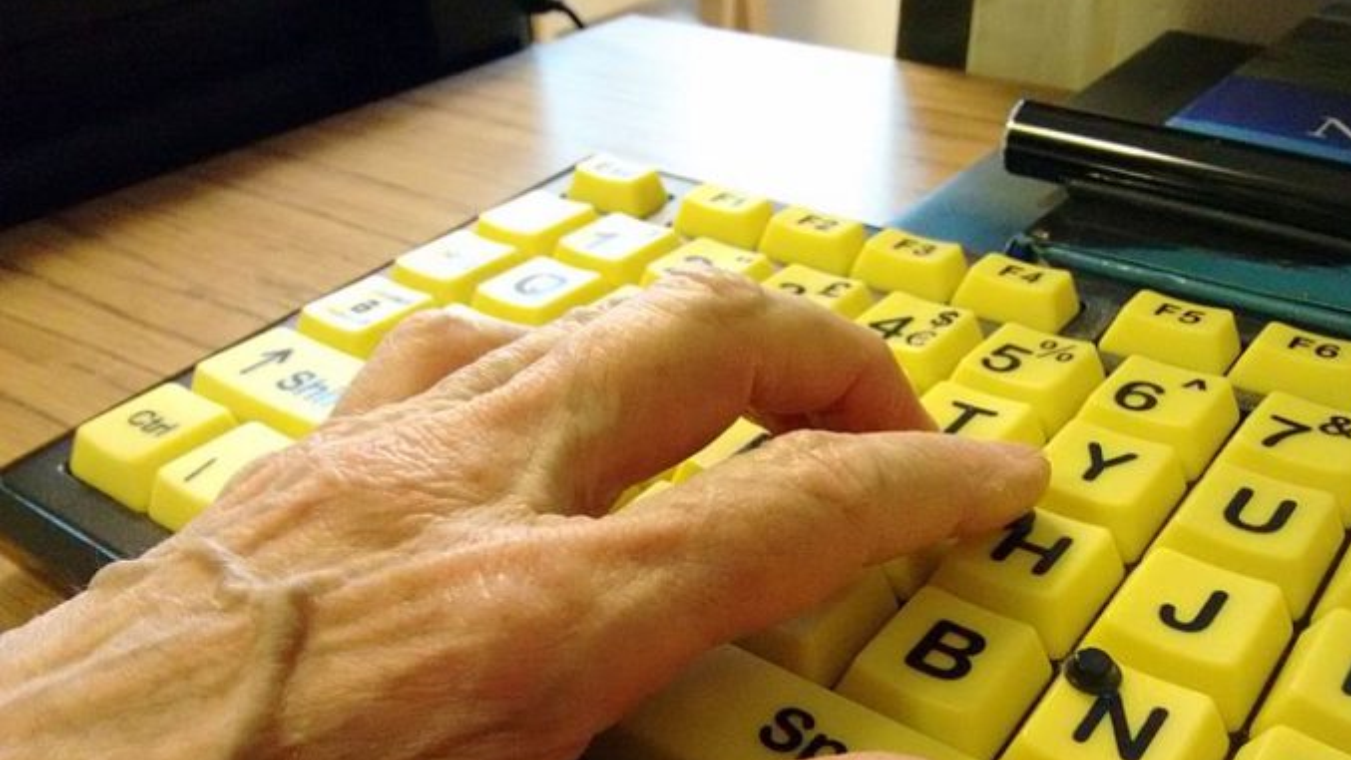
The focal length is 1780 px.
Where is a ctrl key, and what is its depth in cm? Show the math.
Position in the image: (142, 441)
Opposite edges: (74, 475), (214, 401)
Apparent span = sqrt((214 - 74)^2 + (475 - 401)^2) = 158 px
Actual span: about 1.8 cm
Distance from the camera = focal length * actual span / apparent span = 1780 * 1.8 / 158 = 20.3 cm
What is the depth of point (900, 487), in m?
0.173
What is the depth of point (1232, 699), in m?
0.165
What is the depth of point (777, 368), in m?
0.191
